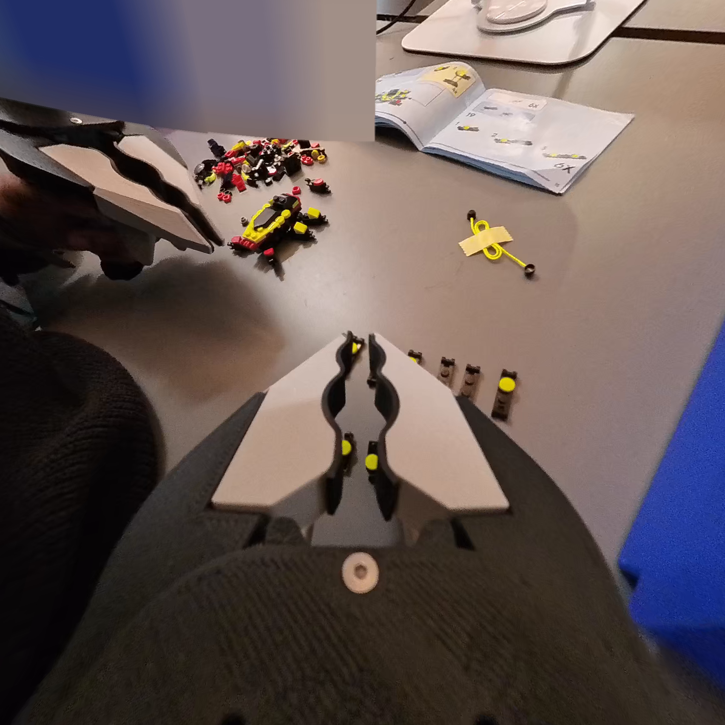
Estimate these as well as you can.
> Farther one, the open instruction booklet seen at column 510, row 129 or pixel column 650, row 477?
open instruction booklet seen at column 510, row 129
> Tell me how far into the scene pixel column 368, row 171 sits, measured from the camera. Use inches. Leave out the unit.
11.4
> Would you say pixel column 295, row 170 or pixel column 676, row 631 is farther from the camera?
pixel column 295, row 170
> Which of the two, pixel column 687, row 638 or pixel column 435, row 291, is further from the camera?
pixel column 435, row 291
> Find the distance between pixel column 583, row 126 and the camera. Use inches. Leave out the unit.
9.8
> Say how far pixel column 295, row 170 is from pixel column 650, row 477. Use inches. Leave out the unit.
14.4
> What distance separates the open instruction booklet seen at column 510, row 129 from pixel column 676, row 631 (inches)? Leave out the unit.
13.1
> Pixel column 583, row 126 to pixel column 368, row 171, how far (inches)? Leave out the unit.
7.1
